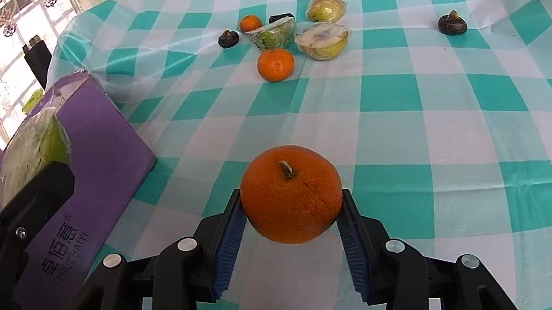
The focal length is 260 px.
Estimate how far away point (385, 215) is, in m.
0.15
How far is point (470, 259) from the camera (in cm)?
6.4
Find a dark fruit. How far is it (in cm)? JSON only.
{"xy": [451, 24], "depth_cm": 26.5}
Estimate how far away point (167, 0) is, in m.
0.47
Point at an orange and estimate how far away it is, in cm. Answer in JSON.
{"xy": [290, 188], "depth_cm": 9.8}
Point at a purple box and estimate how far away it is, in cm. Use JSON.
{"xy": [111, 160], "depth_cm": 20.4}
